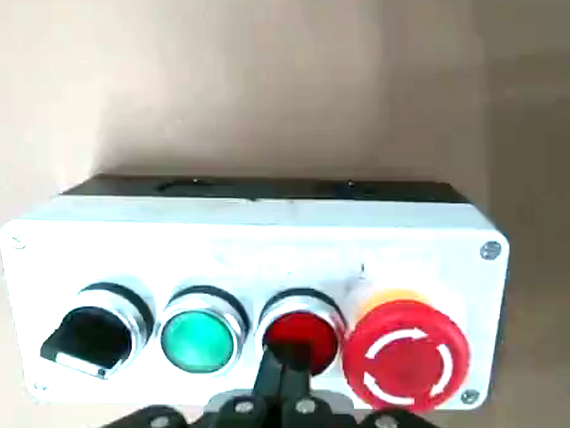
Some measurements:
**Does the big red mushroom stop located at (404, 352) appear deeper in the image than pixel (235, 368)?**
nope

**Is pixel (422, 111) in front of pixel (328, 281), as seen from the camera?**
nope

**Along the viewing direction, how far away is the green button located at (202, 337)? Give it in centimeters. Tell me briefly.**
Looks like 16.0 cm.

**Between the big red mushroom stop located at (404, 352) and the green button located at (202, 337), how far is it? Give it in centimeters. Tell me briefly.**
Just about 6.4 cm.

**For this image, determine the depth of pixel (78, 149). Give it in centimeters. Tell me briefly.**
Roughly 22.4 cm from the viewpoint.

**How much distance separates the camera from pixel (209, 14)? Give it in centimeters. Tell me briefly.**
Around 20.2 cm.

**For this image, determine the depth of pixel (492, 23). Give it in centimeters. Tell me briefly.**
19.4 cm, roughly.

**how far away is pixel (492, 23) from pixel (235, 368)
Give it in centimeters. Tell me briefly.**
Close to 16.9 cm.

